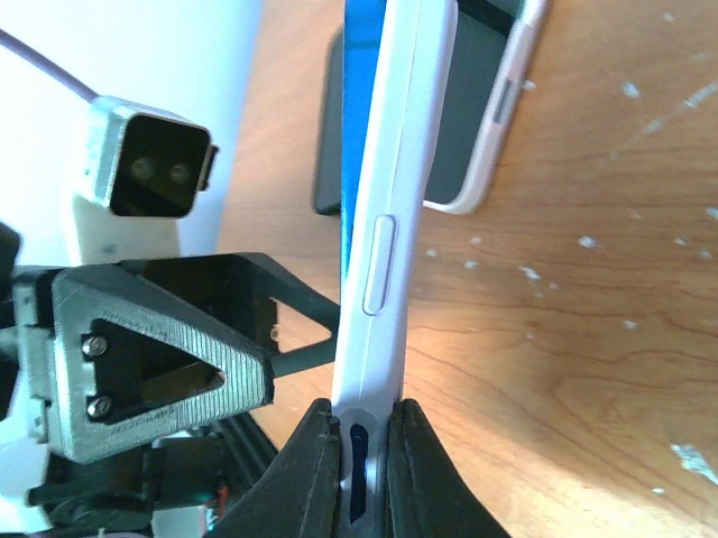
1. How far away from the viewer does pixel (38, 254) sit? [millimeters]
593
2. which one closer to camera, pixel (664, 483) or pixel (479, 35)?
pixel (664, 483)
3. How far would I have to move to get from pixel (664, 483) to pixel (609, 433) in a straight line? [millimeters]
19
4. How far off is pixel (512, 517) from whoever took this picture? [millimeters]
168
